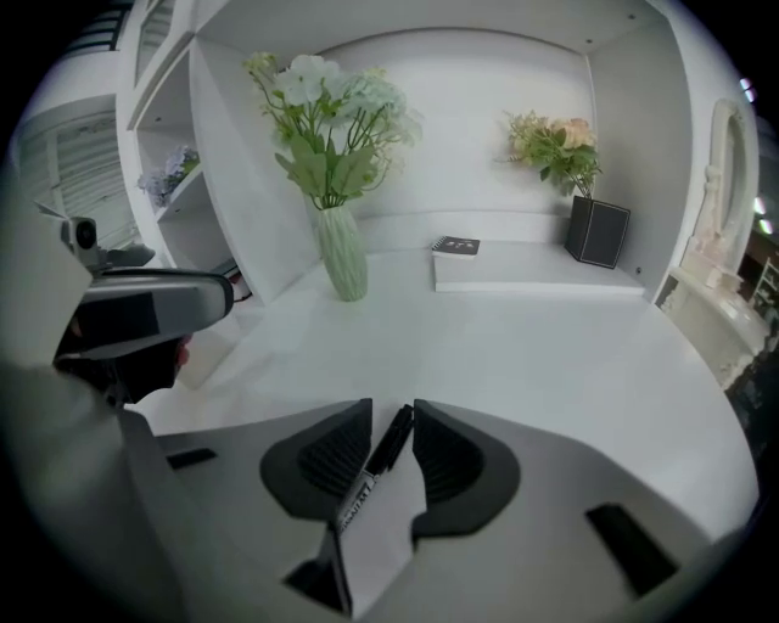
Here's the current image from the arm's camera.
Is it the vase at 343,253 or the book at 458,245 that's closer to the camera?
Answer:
The vase.
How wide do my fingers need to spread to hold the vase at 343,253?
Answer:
It's about 53 millimeters across.
